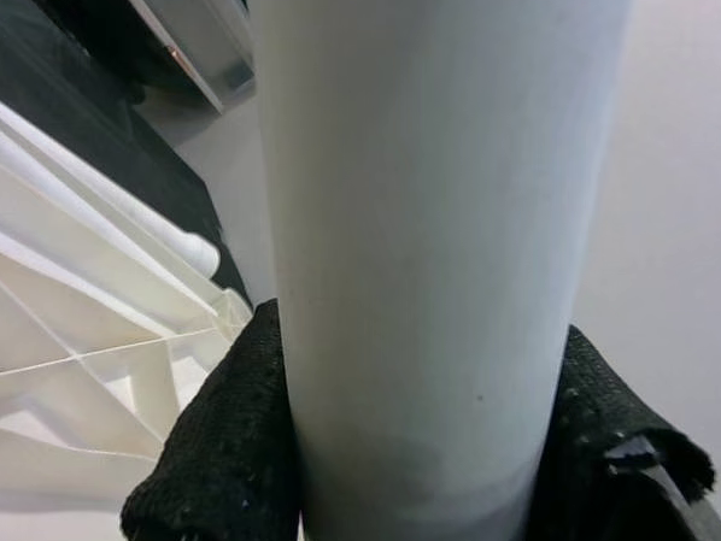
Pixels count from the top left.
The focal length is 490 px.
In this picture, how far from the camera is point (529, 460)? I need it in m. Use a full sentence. The range from the camera to point (529, 460) is 0.060 m.
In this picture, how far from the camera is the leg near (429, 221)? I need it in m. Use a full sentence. The range from the camera to the leg near (429, 221) is 0.052 m.
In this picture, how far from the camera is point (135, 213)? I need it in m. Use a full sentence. The range from the camera to point (135, 213) is 0.420 m.
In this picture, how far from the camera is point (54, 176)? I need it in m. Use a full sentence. The range from the camera to point (54, 176) is 0.287 m.
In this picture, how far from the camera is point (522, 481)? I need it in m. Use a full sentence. The range from the camera to point (522, 481) is 0.061 m.
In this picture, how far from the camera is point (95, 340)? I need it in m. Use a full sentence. The range from the camera to point (95, 340) is 0.281 m.
